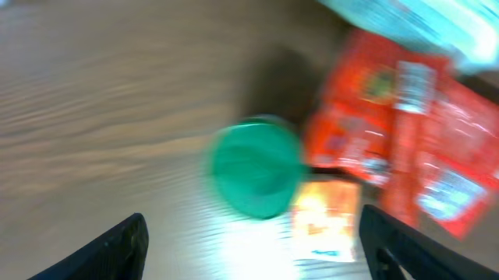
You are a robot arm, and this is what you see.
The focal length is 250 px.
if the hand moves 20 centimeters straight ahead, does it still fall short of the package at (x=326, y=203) No.
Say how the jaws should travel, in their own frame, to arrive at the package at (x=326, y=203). 6.4 centimeters right; 6.3 centimeters down; 9.5 centimeters forward.
